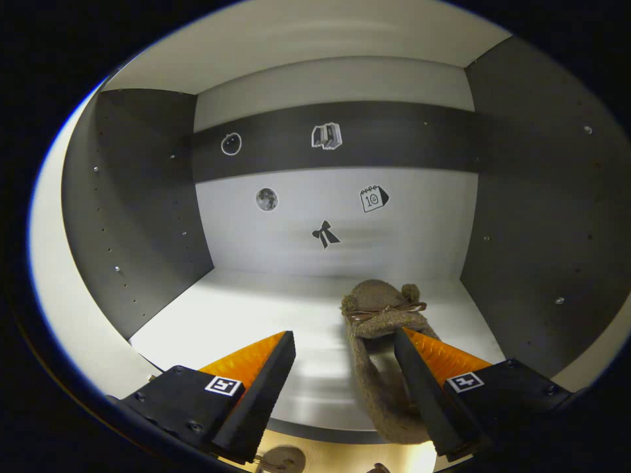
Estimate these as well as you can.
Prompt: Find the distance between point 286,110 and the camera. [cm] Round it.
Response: That's 27 centimeters.

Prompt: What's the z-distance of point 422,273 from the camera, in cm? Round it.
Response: About 31 centimeters from the camera.

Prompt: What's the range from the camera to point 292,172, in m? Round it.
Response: Roughly 0.31 meters from the viewpoint.

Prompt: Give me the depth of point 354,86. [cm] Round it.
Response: Roughly 23 centimeters.

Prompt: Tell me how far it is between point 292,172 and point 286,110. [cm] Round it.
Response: Roughly 12 centimeters in a straight line.

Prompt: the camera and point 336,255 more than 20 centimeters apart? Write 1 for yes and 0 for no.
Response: 1

